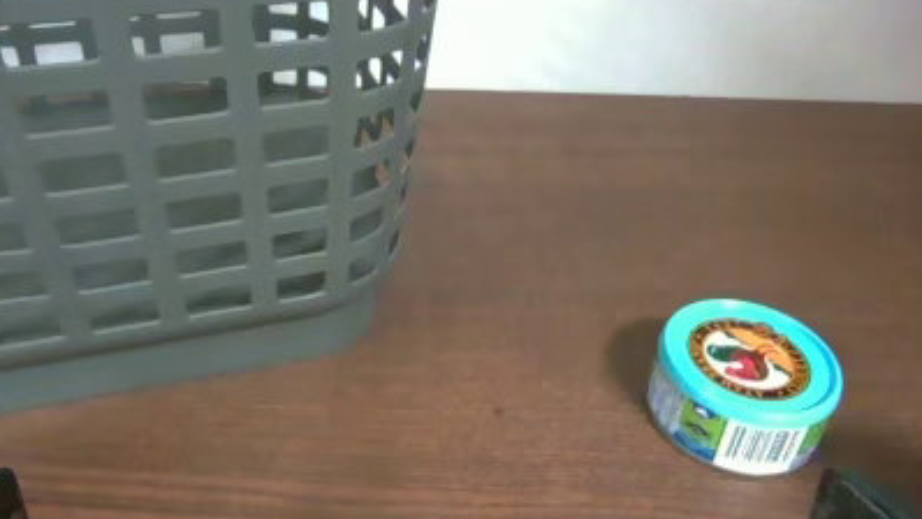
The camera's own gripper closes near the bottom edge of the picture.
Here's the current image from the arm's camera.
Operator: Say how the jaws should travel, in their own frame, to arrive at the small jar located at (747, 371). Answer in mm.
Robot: Move 132mm to the right, 109mm down and 186mm forward.
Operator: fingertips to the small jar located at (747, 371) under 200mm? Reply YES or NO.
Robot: NO.
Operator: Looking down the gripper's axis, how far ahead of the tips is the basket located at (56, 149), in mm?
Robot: 154mm from the fingertips.
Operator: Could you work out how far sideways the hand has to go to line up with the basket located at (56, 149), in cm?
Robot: I'd say 11.8cm to the left.
